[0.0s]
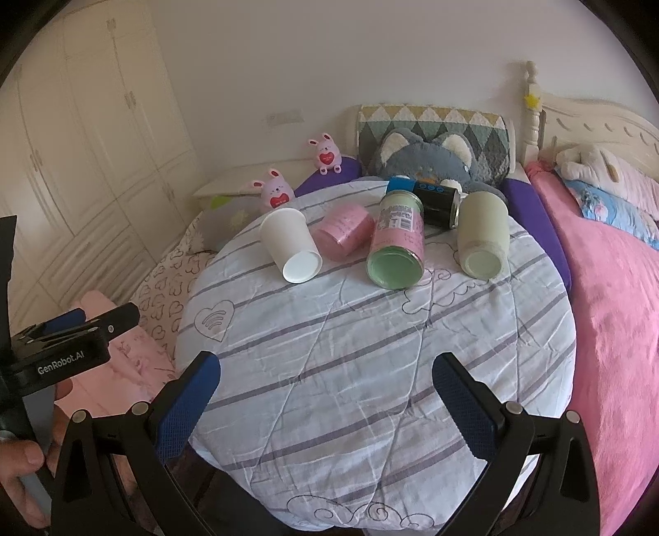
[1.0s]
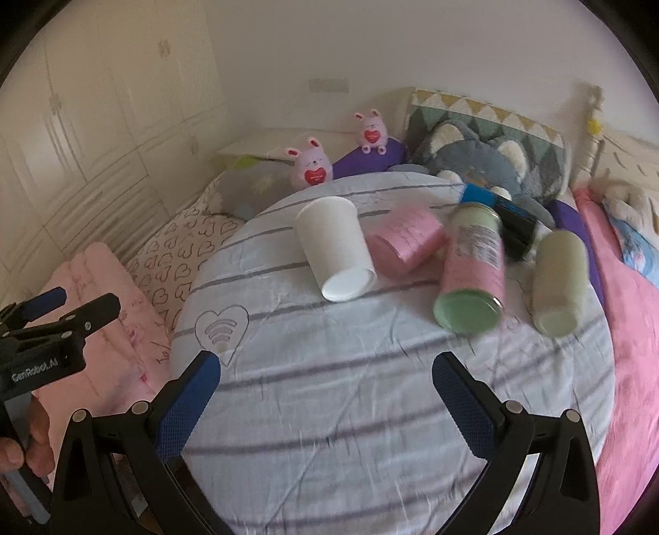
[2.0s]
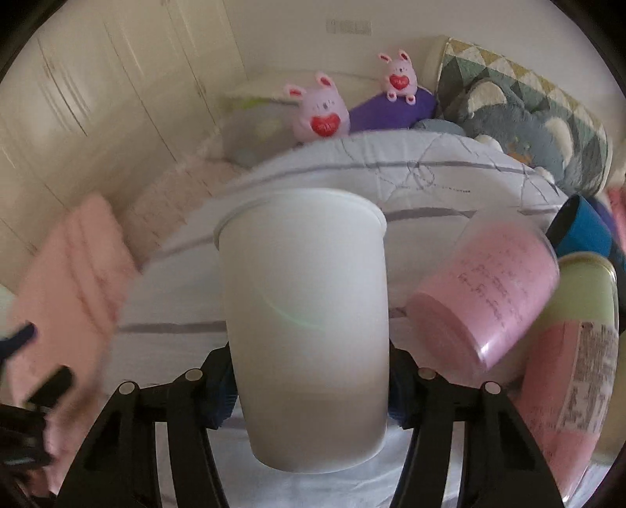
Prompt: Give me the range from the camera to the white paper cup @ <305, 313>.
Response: 75 millimeters

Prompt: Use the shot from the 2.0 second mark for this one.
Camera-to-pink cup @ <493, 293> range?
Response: 80 millimeters

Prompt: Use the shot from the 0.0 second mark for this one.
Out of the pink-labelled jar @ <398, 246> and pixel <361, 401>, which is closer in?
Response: pixel <361, 401>

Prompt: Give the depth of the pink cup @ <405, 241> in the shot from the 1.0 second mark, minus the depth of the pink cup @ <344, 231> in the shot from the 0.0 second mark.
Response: -89 millimeters

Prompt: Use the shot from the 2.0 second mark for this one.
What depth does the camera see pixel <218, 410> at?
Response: 70 millimeters

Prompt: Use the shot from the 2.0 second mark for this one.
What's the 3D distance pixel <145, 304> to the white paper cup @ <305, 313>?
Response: 159 millimeters

